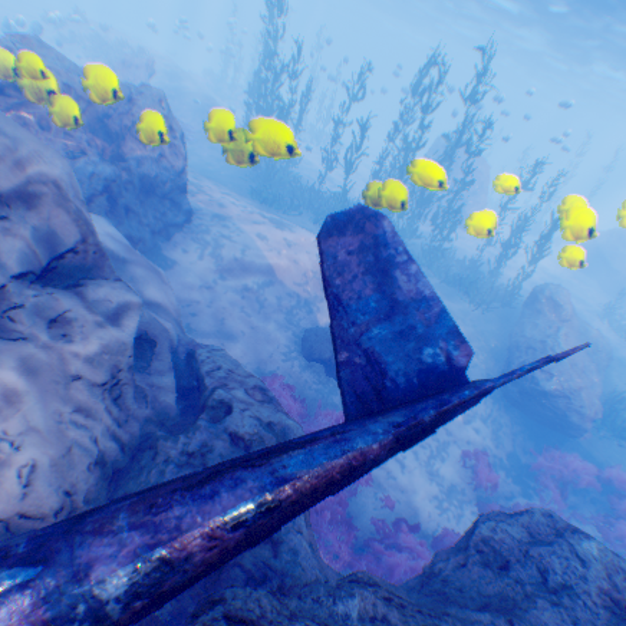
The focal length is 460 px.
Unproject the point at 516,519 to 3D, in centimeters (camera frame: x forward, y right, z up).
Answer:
(590, 278, -282)

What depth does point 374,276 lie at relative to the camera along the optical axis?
5.37 meters

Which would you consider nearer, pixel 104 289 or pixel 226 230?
pixel 104 289

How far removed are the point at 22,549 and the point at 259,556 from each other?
7.47 feet

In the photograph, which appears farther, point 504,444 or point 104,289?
point 504,444

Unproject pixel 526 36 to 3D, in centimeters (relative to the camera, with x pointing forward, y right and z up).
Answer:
(3827, 1702, 2164)

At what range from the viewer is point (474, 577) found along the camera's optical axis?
16.8 feet

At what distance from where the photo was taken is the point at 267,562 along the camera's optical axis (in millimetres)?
4727

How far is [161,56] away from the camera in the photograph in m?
32.6

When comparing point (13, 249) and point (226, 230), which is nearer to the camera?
point (13, 249)

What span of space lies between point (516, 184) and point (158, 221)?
8.52 metres

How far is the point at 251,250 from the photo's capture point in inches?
535

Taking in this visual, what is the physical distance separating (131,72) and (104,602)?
24783 mm

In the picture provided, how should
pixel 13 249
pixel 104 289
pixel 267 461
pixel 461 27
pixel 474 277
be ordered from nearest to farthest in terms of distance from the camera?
pixel 267 461 < pixel 13 249 < pixel 104 289 < pixel 474 277 < pixel 461 27

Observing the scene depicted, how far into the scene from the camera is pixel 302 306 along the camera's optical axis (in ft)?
44.0

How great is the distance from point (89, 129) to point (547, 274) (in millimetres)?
25973

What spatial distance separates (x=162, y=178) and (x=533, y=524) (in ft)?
36.7

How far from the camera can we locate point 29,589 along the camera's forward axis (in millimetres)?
3069

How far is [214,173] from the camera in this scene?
21050 mm

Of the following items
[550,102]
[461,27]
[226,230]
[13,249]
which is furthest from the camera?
[550,102]

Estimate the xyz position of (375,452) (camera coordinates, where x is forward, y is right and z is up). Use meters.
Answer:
(3.97, 0.56, -1.26)

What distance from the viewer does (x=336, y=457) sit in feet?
12.5

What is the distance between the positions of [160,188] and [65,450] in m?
8.75
